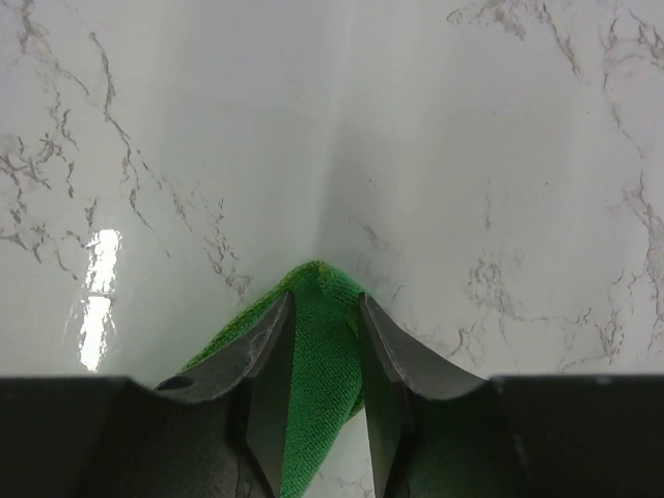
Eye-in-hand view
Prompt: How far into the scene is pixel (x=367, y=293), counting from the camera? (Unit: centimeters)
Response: roughly 16.3 cm

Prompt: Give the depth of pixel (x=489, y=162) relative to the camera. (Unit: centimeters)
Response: roughly 16.5 cm

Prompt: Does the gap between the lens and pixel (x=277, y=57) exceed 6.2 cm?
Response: yes

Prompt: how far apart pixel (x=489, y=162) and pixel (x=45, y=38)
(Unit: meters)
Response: roughly 0.170 m

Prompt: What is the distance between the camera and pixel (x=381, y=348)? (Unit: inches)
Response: roughly 3.8 in

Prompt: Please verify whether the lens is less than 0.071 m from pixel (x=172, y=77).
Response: no

